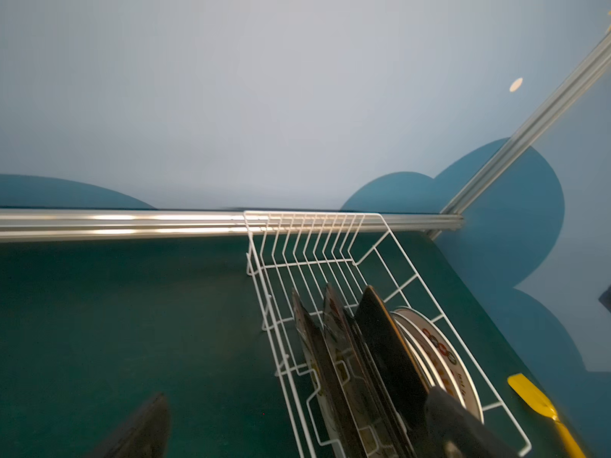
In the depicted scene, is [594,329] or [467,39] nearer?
[467,39]

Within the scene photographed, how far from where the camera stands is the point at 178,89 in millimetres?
333

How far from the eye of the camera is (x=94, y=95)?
303 millimetres

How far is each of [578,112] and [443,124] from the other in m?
0.325

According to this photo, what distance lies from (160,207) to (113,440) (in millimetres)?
434

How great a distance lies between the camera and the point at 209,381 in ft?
1.128

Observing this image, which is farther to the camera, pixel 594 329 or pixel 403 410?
pixel 594 329

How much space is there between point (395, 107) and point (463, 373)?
408 mm

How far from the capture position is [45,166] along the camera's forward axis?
329mm

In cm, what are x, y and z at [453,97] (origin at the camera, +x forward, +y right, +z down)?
(52.5, 28.1, -22.9)

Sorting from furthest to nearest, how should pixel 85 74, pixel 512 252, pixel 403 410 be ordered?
pixel 512 252 → pixel 85 74 → pixel 403 410

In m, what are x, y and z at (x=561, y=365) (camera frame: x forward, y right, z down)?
(0.614, 0.618, 0.306)

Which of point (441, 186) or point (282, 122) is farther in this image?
point (441, 186)

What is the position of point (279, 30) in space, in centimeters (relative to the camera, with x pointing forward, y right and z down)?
(33.3, -3.2, -22.2)

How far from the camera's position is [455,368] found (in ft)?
1.019

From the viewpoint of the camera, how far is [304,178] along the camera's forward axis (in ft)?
1.716

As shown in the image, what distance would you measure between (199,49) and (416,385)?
16.40 inches

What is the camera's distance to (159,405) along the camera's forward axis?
76 mm

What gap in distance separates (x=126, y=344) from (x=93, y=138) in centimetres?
25.9

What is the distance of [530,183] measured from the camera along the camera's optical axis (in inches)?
26.98

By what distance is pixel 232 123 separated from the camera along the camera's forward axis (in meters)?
0.389

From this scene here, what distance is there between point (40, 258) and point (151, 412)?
1.531 ft

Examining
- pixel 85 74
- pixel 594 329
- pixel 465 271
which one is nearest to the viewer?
pixel 85 74
